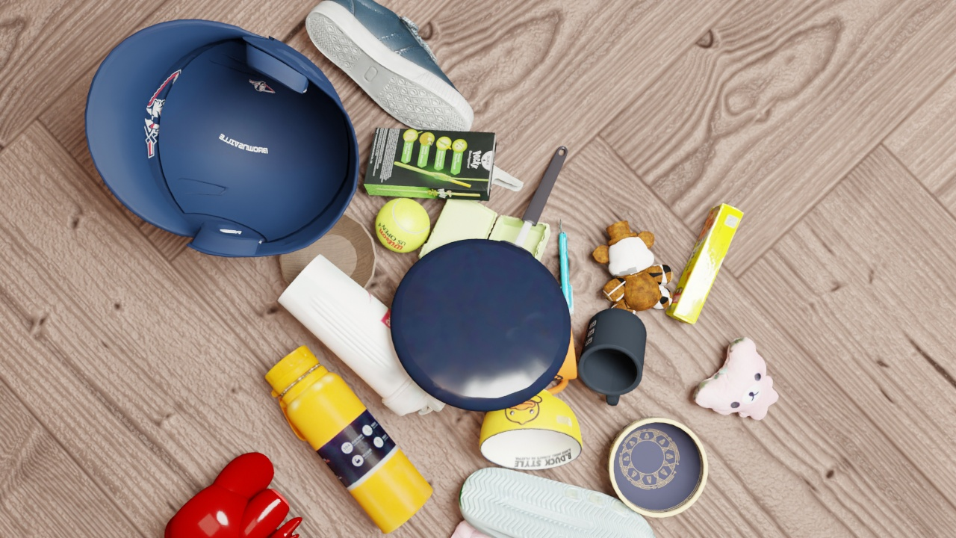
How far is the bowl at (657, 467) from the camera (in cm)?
81.2
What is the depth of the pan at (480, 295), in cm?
77.8
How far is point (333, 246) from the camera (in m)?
0.824
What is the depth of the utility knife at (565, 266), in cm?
84.4
